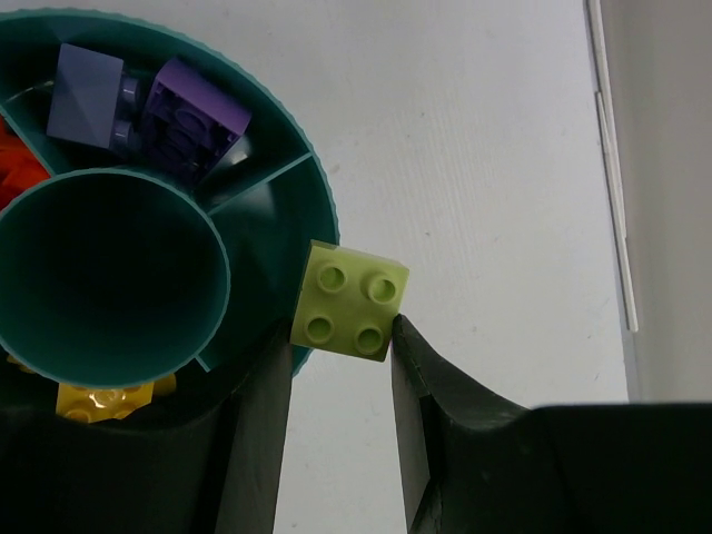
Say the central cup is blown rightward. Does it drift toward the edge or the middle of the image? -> the middle
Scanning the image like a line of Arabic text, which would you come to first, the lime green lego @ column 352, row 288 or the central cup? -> the lime green lego
